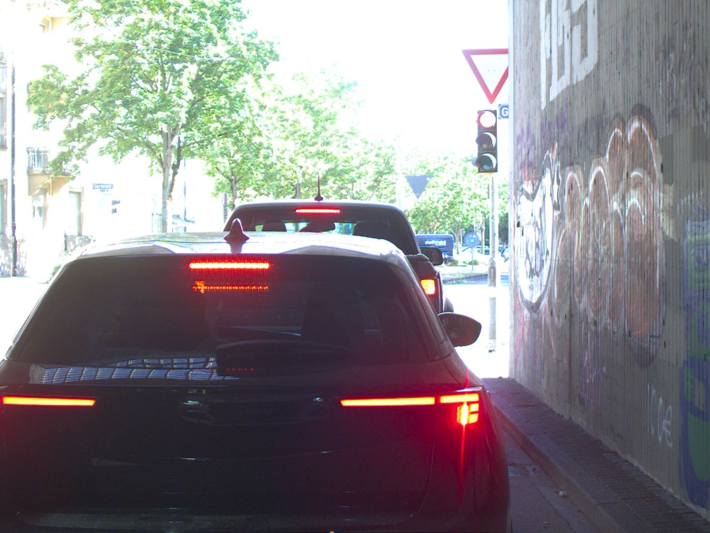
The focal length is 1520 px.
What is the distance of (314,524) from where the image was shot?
4303mm

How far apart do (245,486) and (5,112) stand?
56473 mm

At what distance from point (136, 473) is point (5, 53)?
56701 millimetres

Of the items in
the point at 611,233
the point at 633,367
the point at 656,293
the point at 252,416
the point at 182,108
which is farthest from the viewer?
the point at 182,108

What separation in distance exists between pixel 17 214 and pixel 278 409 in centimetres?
5755

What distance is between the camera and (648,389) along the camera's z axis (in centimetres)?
935

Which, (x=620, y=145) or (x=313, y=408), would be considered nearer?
(x=313, y=408)

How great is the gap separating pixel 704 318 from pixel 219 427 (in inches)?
166

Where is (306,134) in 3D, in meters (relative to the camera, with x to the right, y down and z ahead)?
(-2.12, -5.72, 66.56)

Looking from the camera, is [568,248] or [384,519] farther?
[568,248]

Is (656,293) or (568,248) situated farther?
(568,248)

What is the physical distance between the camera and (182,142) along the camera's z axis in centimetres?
5875

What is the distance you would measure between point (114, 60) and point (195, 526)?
57299 mm

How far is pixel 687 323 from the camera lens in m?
8.30

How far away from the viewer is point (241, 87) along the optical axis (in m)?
56.2

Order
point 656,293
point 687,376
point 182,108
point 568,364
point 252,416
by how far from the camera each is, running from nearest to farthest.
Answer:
point 252,416
point 687,376
point 656,293
point 568,364
point 182,108

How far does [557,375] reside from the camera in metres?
13.2

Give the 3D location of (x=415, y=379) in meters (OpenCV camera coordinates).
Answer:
(0.18, 0.33, 4.45)

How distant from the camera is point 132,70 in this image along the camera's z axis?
53623 mm

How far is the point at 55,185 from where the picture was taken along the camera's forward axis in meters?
62.2

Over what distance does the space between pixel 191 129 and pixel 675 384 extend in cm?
5030

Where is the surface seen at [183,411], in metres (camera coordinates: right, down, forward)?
(-0.49, 0.41, 4.35)

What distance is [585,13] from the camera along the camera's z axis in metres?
11.7
